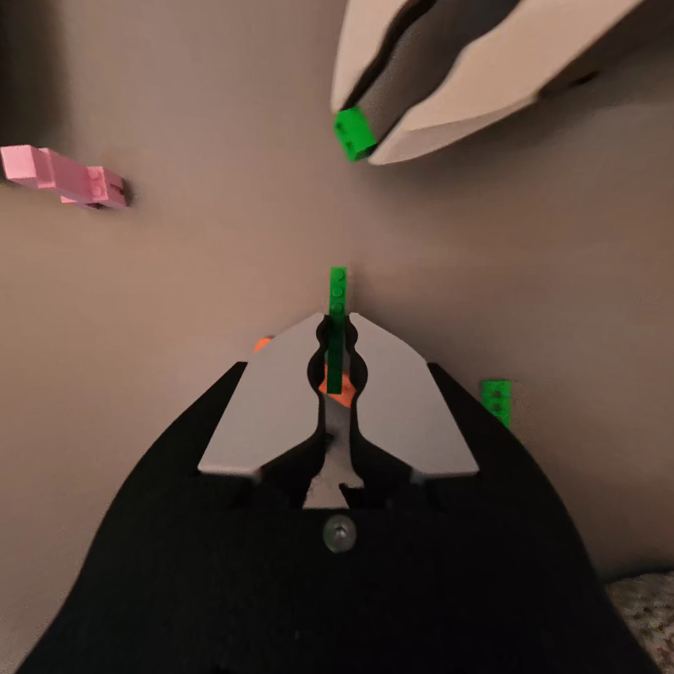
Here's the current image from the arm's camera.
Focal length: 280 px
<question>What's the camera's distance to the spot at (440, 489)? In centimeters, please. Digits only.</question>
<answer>6.0</answer>
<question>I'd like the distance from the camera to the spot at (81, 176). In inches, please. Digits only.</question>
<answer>5.5</answer>
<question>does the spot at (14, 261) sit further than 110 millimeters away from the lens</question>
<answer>Yes.</answer>
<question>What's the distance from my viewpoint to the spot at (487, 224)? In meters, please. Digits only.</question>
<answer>0.160</answer>
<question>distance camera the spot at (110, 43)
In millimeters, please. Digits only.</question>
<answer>147</answer>
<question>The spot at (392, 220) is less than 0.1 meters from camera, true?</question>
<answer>No.</answer>
